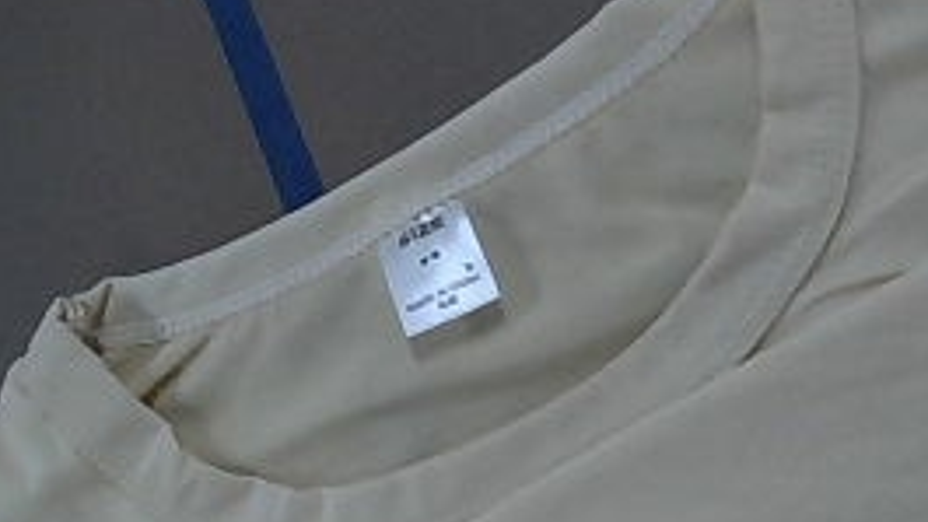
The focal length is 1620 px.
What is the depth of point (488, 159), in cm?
33.3
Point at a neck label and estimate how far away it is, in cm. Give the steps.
Pixel: (446, 271)
Edge pixels: (389, 287), (480, 251)
Apparent size = sqrt((480 - 389)^2 + (287 - 251)^2) = 98 px
True size: about 2.0 cm
Distance from the camera = focal length * true size / apparent size = 1620 * 2.0 / 98 = 33.1 cm
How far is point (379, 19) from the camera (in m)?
0.348
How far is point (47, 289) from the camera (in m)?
0.381
